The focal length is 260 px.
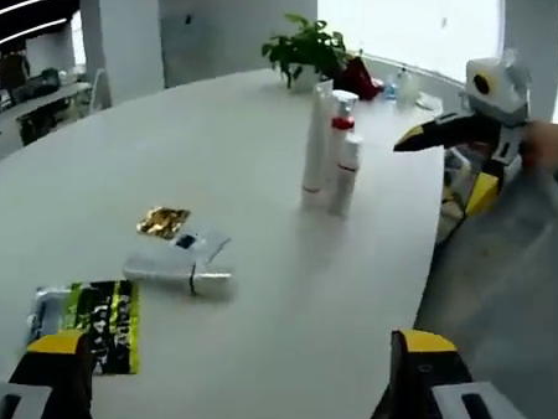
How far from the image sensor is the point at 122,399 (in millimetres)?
160

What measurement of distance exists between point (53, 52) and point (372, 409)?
597.5 cm

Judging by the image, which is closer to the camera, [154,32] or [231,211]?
[231,211]

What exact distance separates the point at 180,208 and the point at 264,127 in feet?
1.257

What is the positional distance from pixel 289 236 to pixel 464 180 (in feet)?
4.312

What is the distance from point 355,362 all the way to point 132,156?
577mm

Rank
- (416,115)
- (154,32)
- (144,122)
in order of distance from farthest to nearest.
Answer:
(154,32) > (416,115) > (144,122)

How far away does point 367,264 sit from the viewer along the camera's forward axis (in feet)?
1.053

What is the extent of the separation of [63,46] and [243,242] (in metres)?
5.804

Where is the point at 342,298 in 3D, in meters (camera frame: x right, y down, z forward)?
(0.074, 0.098, 0.279)

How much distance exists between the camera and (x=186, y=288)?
27.2 cm

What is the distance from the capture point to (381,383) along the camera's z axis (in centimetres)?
19.8

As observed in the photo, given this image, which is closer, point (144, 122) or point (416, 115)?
point (144, 122)

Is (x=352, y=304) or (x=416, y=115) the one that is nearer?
(x=352, y=304)

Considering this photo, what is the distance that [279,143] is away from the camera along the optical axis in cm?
59.7

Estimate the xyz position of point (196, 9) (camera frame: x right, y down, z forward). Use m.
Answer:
(-0.925, -2.552, 2.493)

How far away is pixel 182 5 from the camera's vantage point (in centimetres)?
251.6

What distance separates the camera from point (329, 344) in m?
0.234

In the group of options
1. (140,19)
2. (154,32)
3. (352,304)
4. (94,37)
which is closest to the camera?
(352,304)

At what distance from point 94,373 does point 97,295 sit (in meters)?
0.099

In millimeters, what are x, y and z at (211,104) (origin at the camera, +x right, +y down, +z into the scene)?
(-229, -372, 856)

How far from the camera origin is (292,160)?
528 mm

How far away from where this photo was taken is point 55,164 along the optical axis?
1.639 ft
